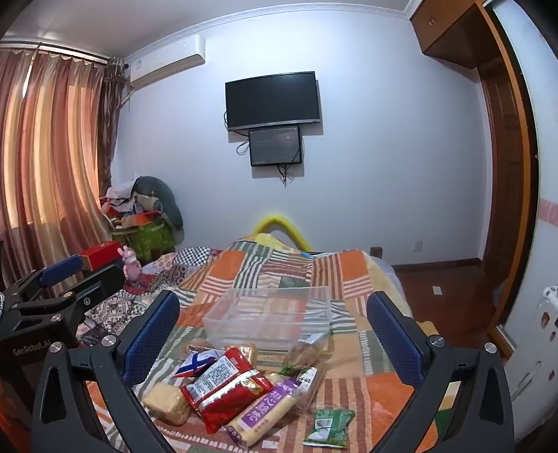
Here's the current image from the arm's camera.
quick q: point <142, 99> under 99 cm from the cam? no
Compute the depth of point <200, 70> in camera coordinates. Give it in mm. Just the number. 1556
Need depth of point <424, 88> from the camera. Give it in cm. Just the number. 132.9
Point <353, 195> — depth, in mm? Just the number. 1675
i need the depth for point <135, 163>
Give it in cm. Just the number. 185.7
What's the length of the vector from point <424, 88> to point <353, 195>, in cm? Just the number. 121.2
